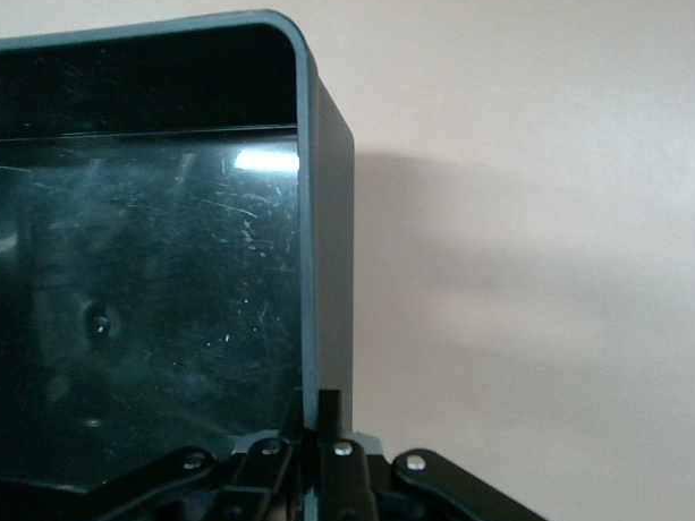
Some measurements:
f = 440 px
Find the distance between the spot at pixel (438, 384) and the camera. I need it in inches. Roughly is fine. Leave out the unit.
12
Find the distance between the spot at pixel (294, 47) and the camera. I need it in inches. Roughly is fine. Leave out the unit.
5
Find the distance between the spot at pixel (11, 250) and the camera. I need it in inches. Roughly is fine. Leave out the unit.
11
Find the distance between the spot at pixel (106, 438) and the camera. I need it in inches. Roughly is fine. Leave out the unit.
11
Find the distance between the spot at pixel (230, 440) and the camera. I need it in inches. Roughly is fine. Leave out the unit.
10
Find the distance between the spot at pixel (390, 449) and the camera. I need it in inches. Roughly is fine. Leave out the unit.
13
